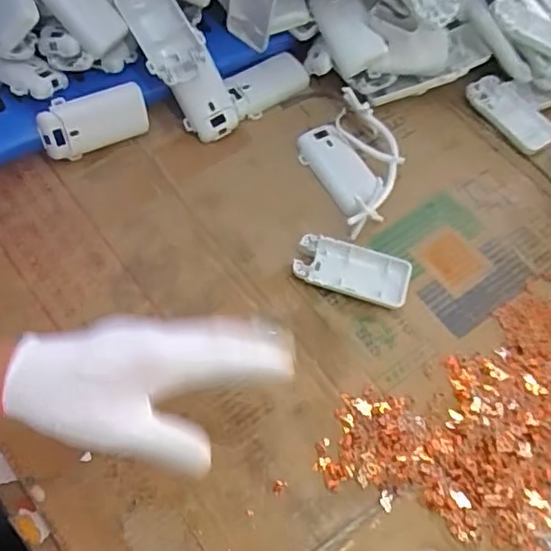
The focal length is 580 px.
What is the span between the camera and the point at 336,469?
42.9 centimetres

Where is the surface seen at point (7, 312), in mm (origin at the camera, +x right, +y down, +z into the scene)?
(-220, 30, 458)

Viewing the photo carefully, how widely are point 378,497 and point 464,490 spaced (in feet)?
0.21

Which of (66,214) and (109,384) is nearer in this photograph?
(109,384)

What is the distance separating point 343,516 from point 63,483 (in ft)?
0.67

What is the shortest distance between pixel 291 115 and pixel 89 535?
417mm

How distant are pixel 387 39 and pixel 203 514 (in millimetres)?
437

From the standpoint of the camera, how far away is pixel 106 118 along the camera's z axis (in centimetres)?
51.6

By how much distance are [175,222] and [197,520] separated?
24.7 cm

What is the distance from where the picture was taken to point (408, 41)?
21.88 inches

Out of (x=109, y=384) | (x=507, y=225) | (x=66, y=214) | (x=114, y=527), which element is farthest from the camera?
(x=507, y=225)

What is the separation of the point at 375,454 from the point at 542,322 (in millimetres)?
187

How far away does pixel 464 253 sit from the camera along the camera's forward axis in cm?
53.5

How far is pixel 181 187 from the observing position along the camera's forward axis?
1.739ft

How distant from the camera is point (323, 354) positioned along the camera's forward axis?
0.47m

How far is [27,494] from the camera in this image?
39.5 centimetres

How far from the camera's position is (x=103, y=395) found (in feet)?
1.02

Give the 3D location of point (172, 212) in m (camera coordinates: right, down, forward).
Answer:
(-0.092, -0.054, 0.512)

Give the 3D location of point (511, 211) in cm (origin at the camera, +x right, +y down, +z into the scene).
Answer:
(21.3, -5.5, 56.4)

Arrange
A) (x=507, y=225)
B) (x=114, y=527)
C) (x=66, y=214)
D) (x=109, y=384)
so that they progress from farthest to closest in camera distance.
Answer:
(x=507, y=225), (x=66, y=214), (x=114, y=527), (x=109, y=384)

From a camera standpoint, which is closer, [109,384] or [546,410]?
[109,384]

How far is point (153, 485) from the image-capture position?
1.340 feet
